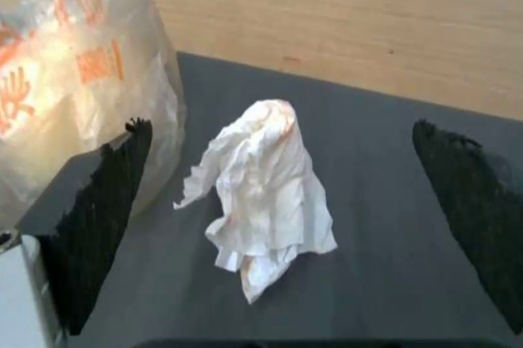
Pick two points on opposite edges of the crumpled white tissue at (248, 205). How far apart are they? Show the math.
True size ≈ 5.5 cm
Opposite edges: (205, 234), (312, 164)
Size in pixels = √((312 - 205)² + (234 - 164)²) = 128 px
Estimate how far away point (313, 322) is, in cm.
11.8
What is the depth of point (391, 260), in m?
0.135
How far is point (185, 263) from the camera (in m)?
0.129
